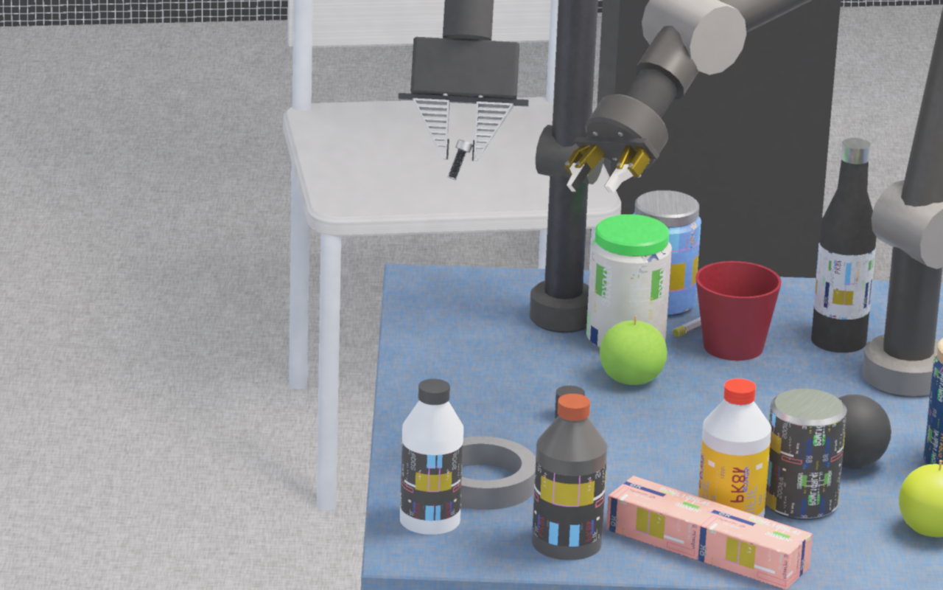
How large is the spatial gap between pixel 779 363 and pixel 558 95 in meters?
0.371

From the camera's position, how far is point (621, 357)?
353.5cm

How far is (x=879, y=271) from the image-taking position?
5.668 metres

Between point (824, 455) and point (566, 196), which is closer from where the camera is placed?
point (824, 455)

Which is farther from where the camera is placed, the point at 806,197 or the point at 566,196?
the point at 806,197

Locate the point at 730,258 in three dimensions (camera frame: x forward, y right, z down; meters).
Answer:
(5.168, 0.393, -0.055)

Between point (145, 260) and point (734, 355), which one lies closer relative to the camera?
point (734, 355)

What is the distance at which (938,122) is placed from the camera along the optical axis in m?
3.463

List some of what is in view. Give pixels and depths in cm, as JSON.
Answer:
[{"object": "can", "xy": [805, 453], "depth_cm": 328.6}]

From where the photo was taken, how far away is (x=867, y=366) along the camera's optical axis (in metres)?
3.582

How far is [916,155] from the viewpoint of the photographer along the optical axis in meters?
3.486

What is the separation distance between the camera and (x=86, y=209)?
18.969 feet

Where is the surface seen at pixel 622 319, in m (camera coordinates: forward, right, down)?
(3.610, 0.160, 0.026)

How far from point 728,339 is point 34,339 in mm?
1966

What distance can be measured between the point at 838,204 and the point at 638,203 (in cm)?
22.7

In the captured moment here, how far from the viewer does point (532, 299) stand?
12.082 ft

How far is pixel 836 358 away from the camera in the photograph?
3643 millimetres

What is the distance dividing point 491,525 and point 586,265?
7.806ft
